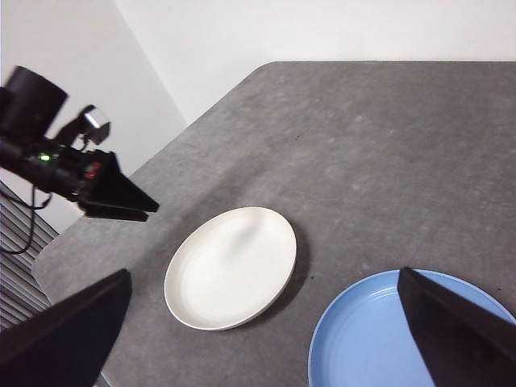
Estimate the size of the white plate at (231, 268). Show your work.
Real size ~ 19.9 cm
Opposite edges: (179, 320), (283, 216)
Size in the image = sqrt((283 - 179)**2 + (320 - 216)**2) = 147 px
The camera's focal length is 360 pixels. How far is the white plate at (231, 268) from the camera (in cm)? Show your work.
Distance from the camera = focal length * real size / size in the image = 360 * 19.9 / 147 = 48.7 cm
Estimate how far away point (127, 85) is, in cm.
133.9
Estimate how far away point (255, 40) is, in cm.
100.2
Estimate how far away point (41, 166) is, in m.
0.398
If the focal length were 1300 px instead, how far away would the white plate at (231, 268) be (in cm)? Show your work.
Distance from the camera = focal length * real size / size in the image = 1300 * 19.9 / 147 = 176.0 cm
